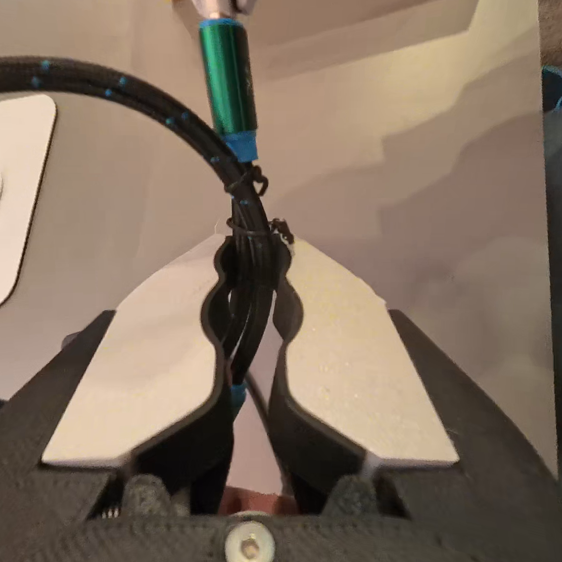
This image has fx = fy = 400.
Prompt: From the camera's point of view, is the surface at (197, 498) or the grey table @ (369, 157) farther away? Answer in a sentence.
Response: The grey table @ (369, 157) is more distant.

Prompt: Which object, the surface at (105, 308) or the surface at (187, 366), has more distance to the camera? Answer in a sentence.
Response: I think the surface at (105, 308).

Prompt: How far does the surface at (236, 162) lie from the point of view of this shot? Answer in a sentence.
Response: I'd estimate 9.9 centimetres.

Prompt: The grey table @ (369, 157) to the surface at (102, 185), how far? Answer in a sentence.
Response: It's about 23.2 centimetres.

Prompt: Estimate depth: the surface at (163, 546). Tell me briefly.
Response: 4.9 centimetres from the camera.

Prompt: Does the surface at (102, 185) or the surface at (181, 330) sit farther from the camera? Answer in a sentence.
Response: The surface at (102, 185) is the farther one.

Prompt: For the log: distance between the surface at (105, 308) and the surface at (187, 366)? Answer in a sentence.
Response: I'd say 26.5 centimetres.

Prompt: Using depth, how far is the surface at (163, 546) from the surface at (236, 162)? Tell me briefly.
Response: 8.0 centimetres or so.

